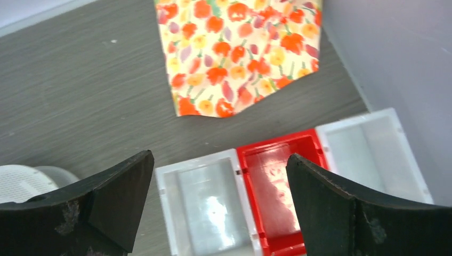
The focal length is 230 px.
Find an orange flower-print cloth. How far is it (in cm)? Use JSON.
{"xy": [240, 45], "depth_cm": 42.7}
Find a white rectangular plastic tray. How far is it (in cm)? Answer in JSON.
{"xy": [209, 221], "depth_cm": 39.0}
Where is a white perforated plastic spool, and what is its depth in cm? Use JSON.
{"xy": [25, 183], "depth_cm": 34.6}
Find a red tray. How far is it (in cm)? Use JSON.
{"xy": [264, 156], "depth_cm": 40.5}
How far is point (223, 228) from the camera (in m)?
0.387
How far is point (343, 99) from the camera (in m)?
0.424
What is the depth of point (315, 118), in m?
0.418
